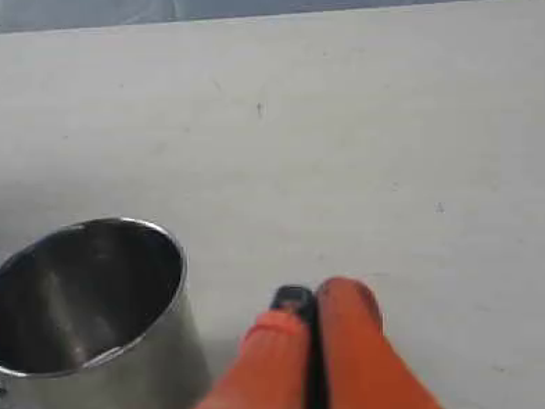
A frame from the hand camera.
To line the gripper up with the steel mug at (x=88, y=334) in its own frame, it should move 10.6 centimetres to the left and 11.8 centimetres down.
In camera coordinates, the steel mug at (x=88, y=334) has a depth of 31.9 centimetres.
